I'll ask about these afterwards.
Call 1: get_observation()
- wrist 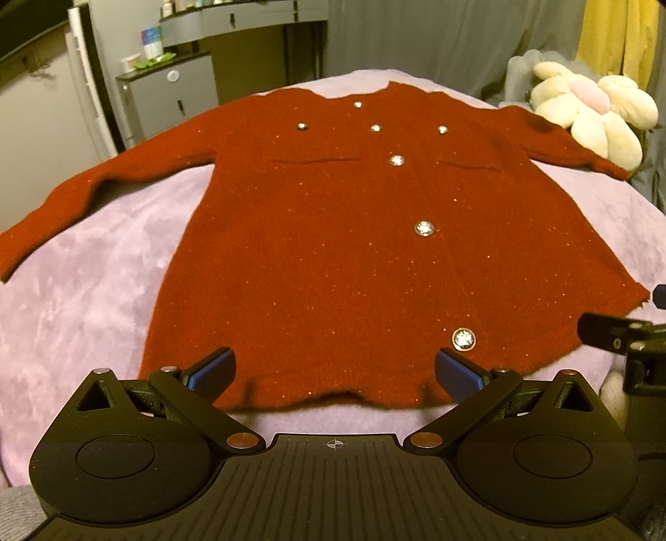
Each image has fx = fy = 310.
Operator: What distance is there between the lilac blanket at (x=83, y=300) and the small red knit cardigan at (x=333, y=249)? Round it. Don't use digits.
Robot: ten inches
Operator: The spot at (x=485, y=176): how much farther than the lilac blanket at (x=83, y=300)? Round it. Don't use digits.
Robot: five inches
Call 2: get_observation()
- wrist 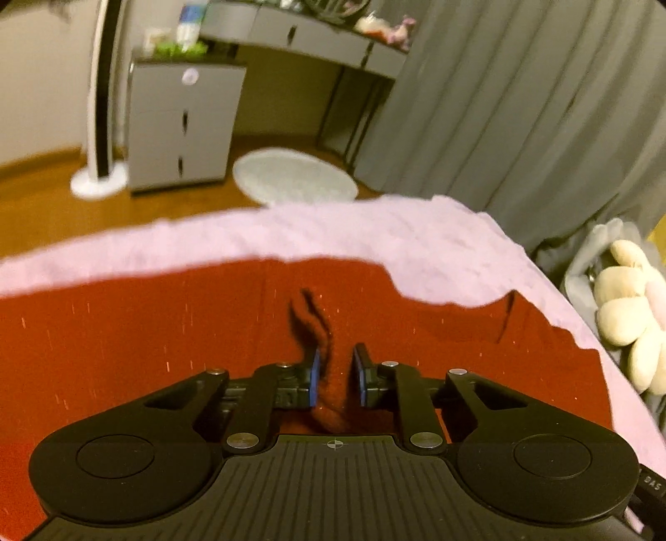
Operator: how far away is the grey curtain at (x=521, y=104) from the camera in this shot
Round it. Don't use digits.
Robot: thirty-five inches
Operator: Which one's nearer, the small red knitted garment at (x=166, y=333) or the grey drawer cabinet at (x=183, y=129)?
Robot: the small red knitted garment
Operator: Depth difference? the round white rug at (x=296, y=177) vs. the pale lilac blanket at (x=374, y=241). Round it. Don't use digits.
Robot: forty-three inches
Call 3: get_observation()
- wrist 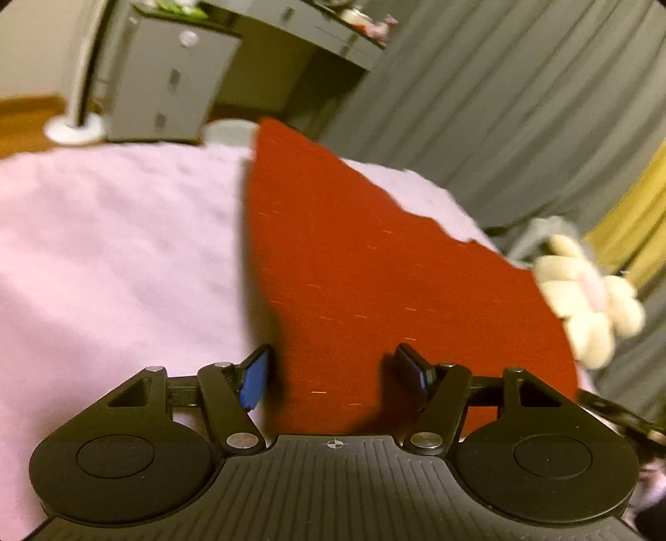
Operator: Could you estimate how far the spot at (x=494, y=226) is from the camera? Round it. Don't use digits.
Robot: forty-seven inches
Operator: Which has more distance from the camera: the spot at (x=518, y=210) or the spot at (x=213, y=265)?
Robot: the spot at (x=518, y=210)
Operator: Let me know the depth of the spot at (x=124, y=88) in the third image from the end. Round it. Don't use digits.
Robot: thirty-nine inches
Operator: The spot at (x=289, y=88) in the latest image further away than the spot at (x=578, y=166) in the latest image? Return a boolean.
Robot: true
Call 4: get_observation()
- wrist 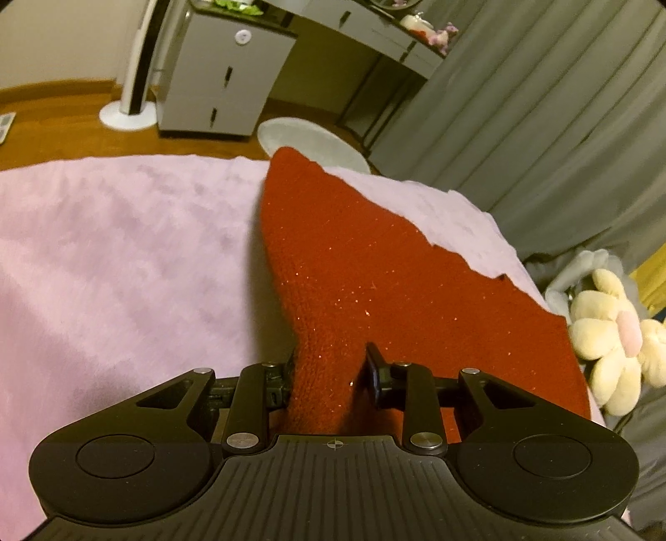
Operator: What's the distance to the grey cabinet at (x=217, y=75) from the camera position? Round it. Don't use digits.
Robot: thirty-five inches
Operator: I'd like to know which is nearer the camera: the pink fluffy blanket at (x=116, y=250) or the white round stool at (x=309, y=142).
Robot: the pink fluffy blanket
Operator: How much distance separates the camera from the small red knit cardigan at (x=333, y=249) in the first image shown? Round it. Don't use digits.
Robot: ten inches
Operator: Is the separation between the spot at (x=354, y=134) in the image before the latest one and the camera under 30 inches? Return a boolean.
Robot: false
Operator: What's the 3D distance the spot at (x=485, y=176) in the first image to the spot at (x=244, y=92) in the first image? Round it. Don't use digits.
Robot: seventy-six inches
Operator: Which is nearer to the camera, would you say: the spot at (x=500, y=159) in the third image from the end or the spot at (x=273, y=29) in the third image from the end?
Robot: the spot at (x=273, y=29) in the third image from the end
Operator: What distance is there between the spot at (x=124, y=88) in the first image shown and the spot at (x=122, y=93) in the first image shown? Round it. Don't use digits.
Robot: three inches
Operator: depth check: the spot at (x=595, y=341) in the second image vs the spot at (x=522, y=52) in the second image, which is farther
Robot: the spot at (x=522, y=52) in the second image
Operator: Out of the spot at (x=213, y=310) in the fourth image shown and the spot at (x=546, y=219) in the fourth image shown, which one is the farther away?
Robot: the spot at (x=546, y=219) in the fourth image shown
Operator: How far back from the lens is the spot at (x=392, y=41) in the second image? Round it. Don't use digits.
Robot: forty-nine inches
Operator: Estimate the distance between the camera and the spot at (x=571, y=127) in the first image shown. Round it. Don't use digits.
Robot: twenty-six inches
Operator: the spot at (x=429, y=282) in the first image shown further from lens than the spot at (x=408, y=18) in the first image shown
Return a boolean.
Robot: false
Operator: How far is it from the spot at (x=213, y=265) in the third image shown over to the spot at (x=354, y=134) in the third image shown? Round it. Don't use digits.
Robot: sixty inches
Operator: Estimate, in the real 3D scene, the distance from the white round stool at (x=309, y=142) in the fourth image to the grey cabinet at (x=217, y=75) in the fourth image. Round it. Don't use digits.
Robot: twenty-six inches
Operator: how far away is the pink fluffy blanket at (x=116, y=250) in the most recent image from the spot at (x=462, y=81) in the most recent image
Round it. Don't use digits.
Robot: sixty-two inches
